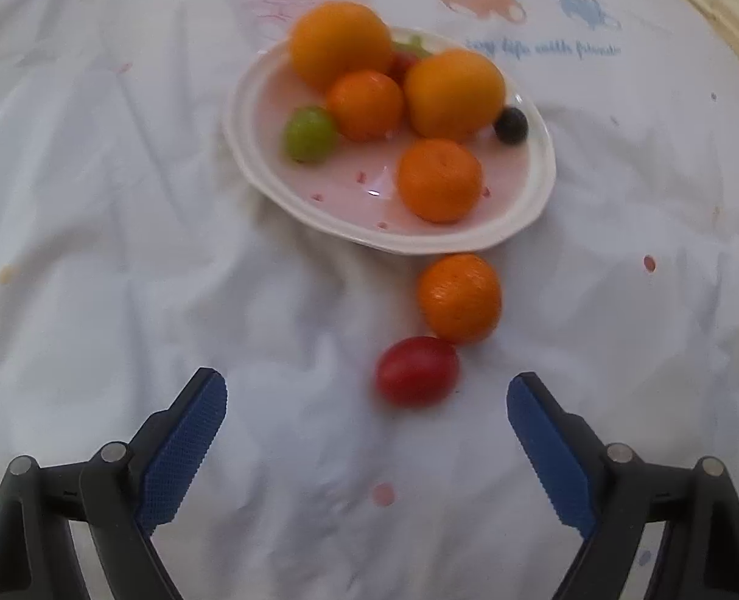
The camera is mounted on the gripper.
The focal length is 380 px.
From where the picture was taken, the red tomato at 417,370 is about 6.1 inches away.
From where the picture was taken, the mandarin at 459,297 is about 6.1 inches away.
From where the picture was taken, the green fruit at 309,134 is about 7.1 inches away.
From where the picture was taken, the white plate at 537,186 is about 7.6 inches away.
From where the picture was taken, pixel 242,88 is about 7.3 inches away.
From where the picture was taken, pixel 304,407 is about 6.1 inches away.
